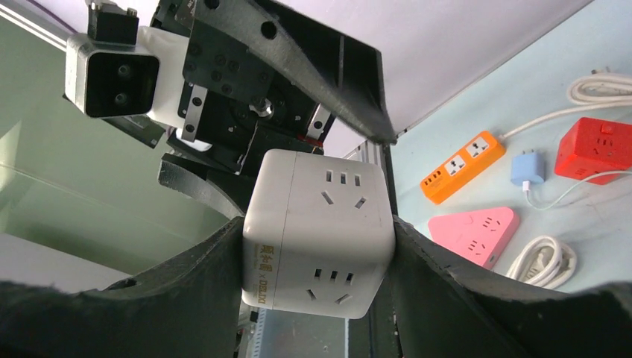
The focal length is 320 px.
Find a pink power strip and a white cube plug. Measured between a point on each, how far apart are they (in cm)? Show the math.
Pink power strip: at (472, 233), depth ~ 49.9 cm
White cube plug: at (319, 231), depth ~ 11.4 cm
Gap in the image plane ~ 25.0 cm
Depth gap = 49.9 - 11.4 = 38.5 cm
Straight-line distance = sqrt(gap in the image plane**2 + depth gap**2) = sqrt(25.0**2 + 38.5**2) = 45.9 cm
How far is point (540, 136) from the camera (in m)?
0.523
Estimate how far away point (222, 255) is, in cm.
9.2
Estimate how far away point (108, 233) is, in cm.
199.9
